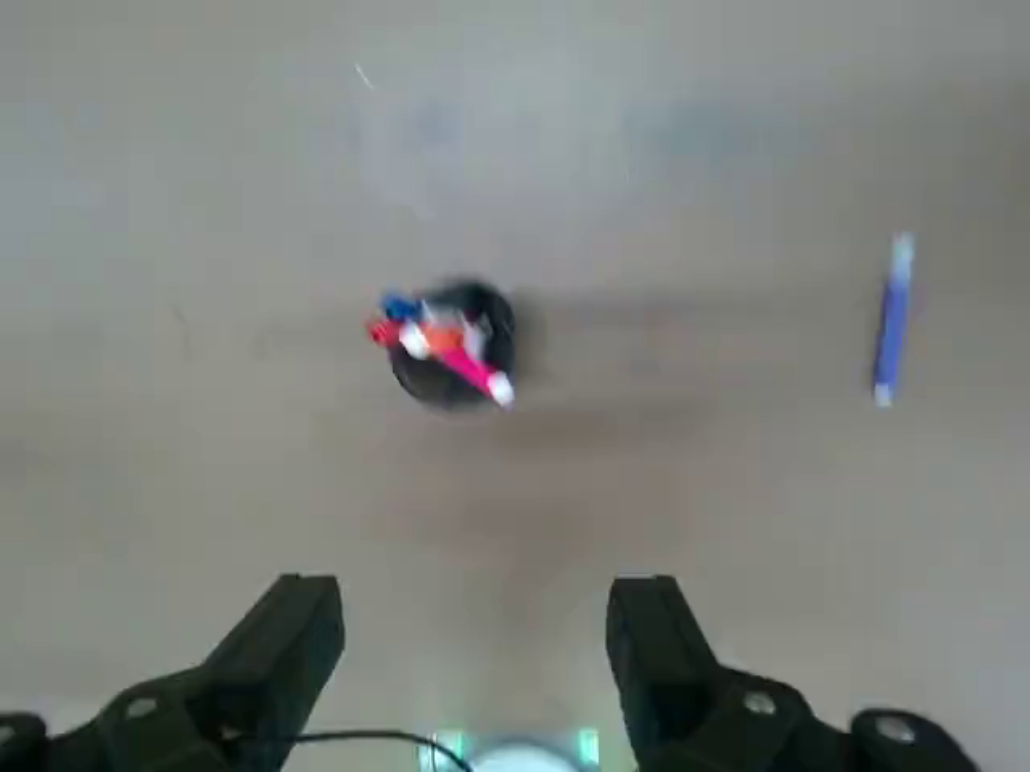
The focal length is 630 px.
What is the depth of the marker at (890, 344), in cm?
53.2
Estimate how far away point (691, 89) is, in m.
0.475
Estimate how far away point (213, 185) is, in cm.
50.8
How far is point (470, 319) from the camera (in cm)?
45.4
